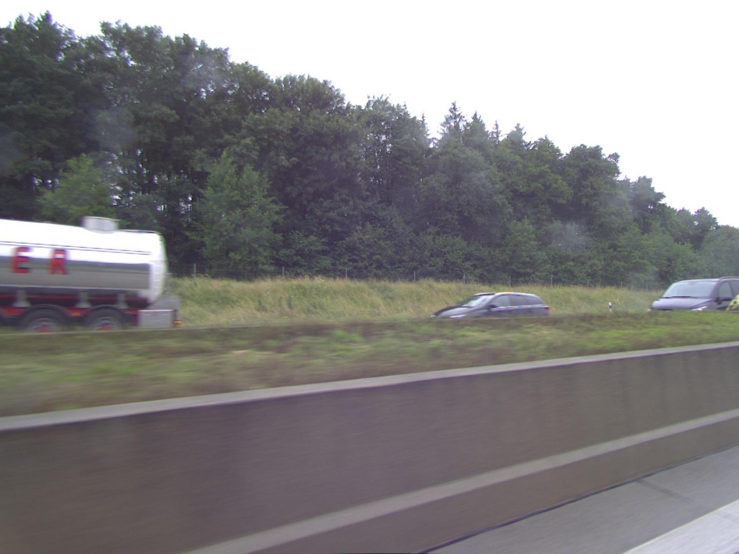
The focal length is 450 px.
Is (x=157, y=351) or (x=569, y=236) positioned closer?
(x=157, y=351)

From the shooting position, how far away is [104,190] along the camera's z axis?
3406 cm

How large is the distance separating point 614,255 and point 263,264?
46982mm

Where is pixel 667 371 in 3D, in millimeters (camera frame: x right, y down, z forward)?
(2712, 829, 4027)

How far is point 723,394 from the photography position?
4.34m

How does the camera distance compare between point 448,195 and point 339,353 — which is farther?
point 448,195

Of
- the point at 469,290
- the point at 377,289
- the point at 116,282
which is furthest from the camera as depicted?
the point at 469,290

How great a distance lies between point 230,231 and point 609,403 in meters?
35.1

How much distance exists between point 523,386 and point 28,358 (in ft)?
11.6

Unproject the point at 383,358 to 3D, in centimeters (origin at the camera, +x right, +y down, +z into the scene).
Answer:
(11, 63, 363)

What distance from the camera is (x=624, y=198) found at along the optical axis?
6235 cm

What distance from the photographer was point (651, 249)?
6054 cm

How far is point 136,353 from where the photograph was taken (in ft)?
12.0

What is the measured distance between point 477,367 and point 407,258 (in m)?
43.1

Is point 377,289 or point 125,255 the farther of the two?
point 377,289

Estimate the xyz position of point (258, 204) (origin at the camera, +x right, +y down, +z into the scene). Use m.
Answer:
(-9.42, -5.90, 39.16)

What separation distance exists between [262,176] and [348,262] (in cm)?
1066

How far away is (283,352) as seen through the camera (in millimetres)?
3764

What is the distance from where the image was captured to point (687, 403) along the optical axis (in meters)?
3.98

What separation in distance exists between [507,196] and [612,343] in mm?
58215

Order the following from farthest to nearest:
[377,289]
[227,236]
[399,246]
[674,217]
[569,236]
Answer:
[674,217], [569,236], [399,246], [227,236], [377,289]

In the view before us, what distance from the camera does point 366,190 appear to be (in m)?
46.4

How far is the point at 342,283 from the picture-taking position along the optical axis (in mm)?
30310
